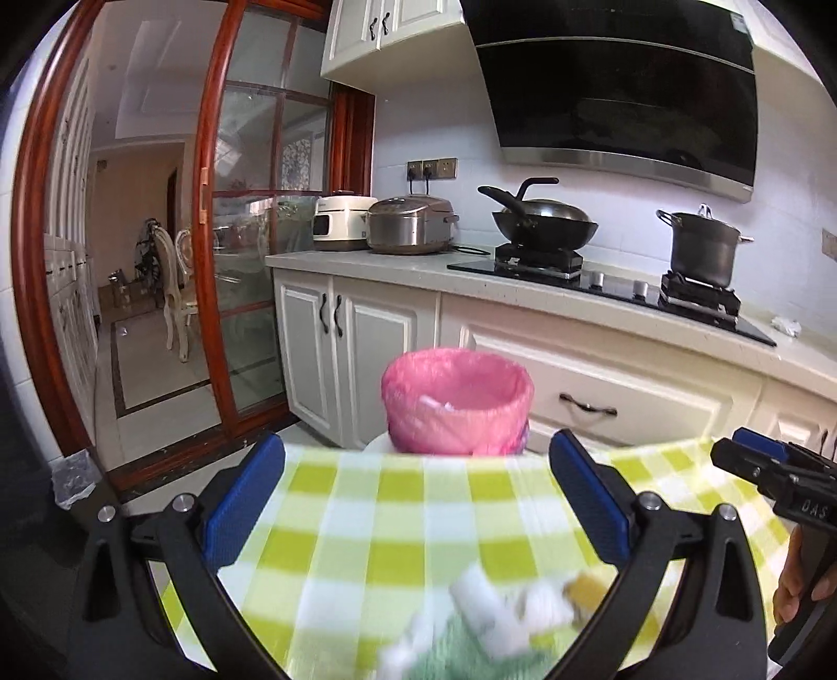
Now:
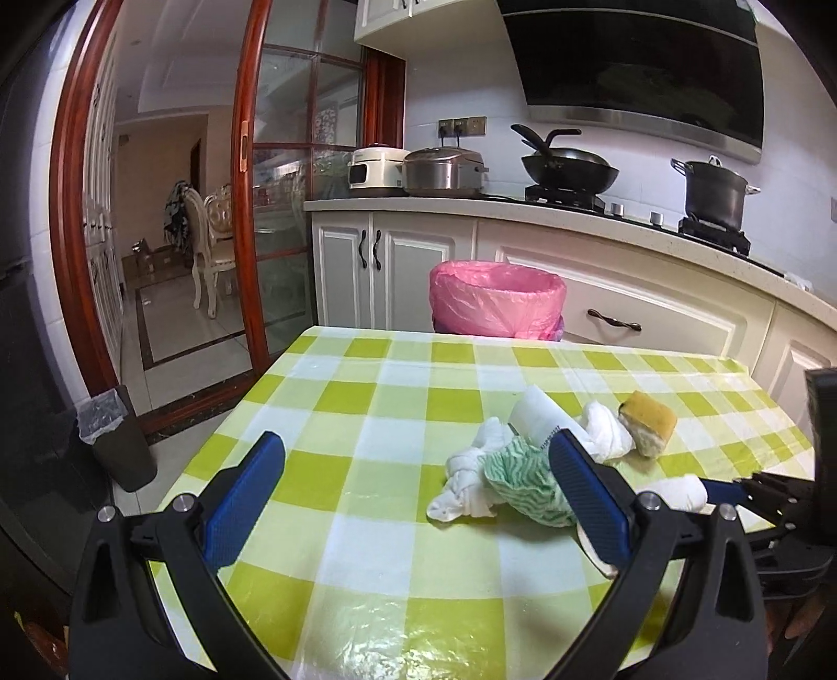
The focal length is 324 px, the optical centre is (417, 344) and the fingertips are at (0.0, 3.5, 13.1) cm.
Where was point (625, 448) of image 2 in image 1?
[567, 621]
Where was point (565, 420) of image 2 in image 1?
[500, 611]
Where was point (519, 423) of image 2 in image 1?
[457, 601]
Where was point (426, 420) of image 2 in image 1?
[366, 584]
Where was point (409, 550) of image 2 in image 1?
out of view
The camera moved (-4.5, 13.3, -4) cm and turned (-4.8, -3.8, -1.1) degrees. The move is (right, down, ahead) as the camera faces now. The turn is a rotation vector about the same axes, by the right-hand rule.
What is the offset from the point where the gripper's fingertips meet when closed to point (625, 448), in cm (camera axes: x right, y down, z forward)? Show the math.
Match in image 1: (567, 621)
Lens distortion: too large to triangulate
Estimated depth ≈ 22.4 cm
Right of the camera ≈ 17.8 cm
Down from the camera ≈ 8.9 cm
From the fingertips = (right, down, depth) − fingertips = (17.8, 8.9, 22.4) − (0.0, 3.5, 13.1) = (17.8, 5.4, 9.3) cm
If I closed now, would that point be between the fingertips? no
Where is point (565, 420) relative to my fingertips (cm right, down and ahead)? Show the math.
Match in image 1: (500, 611)
Lens distortion: too large to triangulate
Estimated depth ≈ 22.9 cm
Right of the camera ≈ 11.6 cm
Down from the camera ≈ 6.0 cm
From the fingertips = (right, down, depth) − fingertips = (11.6, 6.0, 22.9) − (0.0, 3.5, 13.1) = (11.6, 2.5, 9.8) cm
If I closed now, would that point be between the fingertips? no
